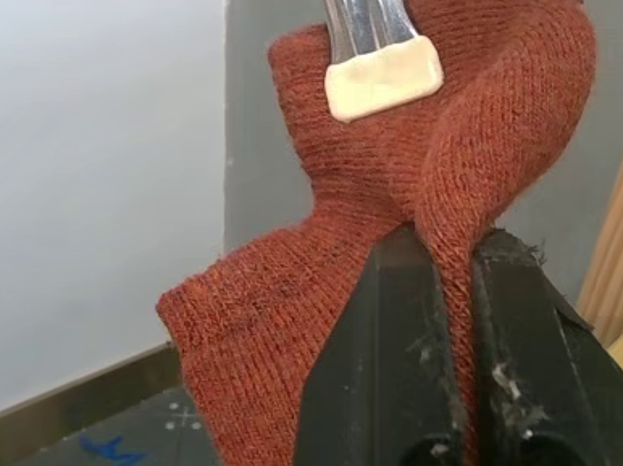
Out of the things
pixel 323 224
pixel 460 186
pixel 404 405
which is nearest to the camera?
pixel 404 405

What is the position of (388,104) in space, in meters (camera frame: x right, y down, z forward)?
(0.014, -0.023, 0.113)

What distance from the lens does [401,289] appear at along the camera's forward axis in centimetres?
7.3

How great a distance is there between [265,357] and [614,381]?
5.5cm

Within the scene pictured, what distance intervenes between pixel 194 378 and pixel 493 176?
5.8cm

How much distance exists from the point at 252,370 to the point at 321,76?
5.6cm

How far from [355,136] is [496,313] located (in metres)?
0.053

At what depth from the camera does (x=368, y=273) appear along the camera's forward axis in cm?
7.8

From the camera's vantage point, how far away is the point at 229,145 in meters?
1.016

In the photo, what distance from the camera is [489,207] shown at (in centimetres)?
8.5

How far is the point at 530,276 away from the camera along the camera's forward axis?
2.90 inches

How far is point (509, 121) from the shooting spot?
9.0 cm

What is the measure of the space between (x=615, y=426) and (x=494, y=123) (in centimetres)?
4.6

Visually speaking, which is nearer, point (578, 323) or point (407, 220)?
point (578, 323)

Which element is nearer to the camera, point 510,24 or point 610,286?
point 510,24

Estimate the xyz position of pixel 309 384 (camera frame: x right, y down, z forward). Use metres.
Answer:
(0.000, 0.016, 0.068)

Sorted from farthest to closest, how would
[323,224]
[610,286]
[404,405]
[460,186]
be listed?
[610,286] → [323,224] → [460,186] → [404,405]

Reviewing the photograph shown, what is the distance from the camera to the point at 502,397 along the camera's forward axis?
0.204ft

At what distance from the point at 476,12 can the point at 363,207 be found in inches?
1.64

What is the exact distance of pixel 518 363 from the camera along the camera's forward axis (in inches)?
2.51

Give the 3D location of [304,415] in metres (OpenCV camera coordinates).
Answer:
(-0.001, 0.018, 0.065)

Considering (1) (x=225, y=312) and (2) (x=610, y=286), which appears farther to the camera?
(2) (x=610, y=286)

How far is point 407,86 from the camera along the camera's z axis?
4.40 inches
